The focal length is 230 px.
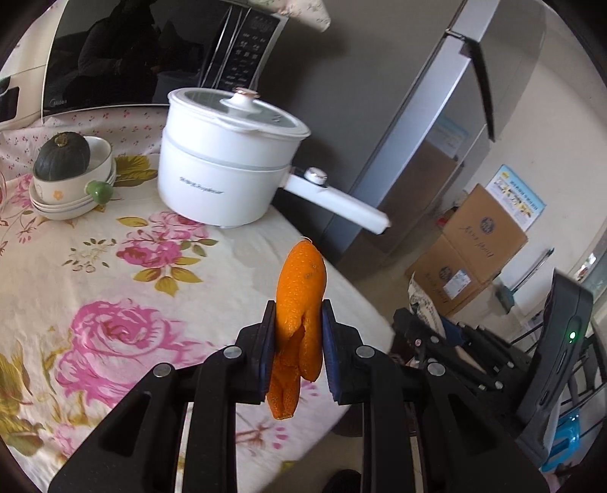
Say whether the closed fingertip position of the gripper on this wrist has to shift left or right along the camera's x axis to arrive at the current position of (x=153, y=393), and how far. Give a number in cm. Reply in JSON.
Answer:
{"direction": "left", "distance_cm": 4.5}

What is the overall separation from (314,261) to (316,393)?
19.8 centimetres

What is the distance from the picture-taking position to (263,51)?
35.2 cm

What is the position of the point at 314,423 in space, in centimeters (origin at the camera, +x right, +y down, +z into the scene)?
(1.7, 19.0, 20.7)

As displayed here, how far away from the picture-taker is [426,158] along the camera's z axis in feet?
1.364

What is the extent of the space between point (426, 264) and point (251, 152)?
3.347 feet

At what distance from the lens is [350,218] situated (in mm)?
410

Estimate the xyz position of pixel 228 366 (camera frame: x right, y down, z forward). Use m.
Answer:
(-0.023, 0.039, 0.069)

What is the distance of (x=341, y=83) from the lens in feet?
1.448

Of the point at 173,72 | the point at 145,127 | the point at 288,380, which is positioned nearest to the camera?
the point at 288,380

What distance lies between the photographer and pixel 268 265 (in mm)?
354

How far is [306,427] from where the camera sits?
19.9cm

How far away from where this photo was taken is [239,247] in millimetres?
357

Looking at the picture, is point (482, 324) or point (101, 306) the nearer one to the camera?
point (101, 306)

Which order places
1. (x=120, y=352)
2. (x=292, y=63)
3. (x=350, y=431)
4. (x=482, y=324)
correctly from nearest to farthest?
(x=120, y=352) → (x=350, y=431) → (x=292, y=63) → (x=482, y=324)

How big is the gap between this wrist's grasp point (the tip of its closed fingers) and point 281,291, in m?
0.024

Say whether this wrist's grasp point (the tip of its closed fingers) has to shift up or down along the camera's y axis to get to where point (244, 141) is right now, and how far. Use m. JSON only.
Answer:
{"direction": "up", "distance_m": 0.169}

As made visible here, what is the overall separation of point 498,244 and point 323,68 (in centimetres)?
91.8

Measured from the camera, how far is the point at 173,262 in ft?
0.926

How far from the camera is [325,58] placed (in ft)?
1.481

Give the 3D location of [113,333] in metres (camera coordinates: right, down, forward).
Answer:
(-0.199, 0.089, 0.180)

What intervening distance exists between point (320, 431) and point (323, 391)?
0.052 metres

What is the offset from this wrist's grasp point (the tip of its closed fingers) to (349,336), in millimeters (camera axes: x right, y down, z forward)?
(21, 0, -41)

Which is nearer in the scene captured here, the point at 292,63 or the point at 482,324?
the point at 292,63

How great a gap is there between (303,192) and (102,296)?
1.113ft

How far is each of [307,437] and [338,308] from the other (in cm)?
20.0
